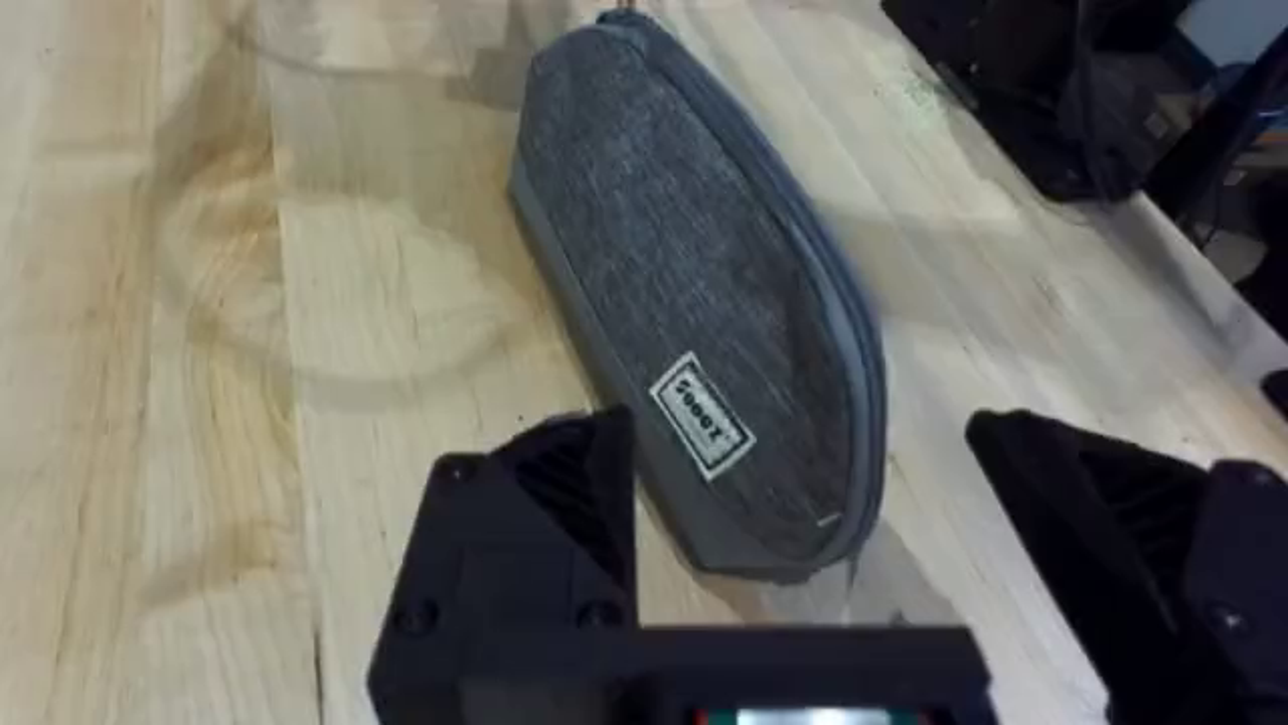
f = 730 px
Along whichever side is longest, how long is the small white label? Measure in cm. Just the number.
3.6

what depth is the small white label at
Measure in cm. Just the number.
22.7

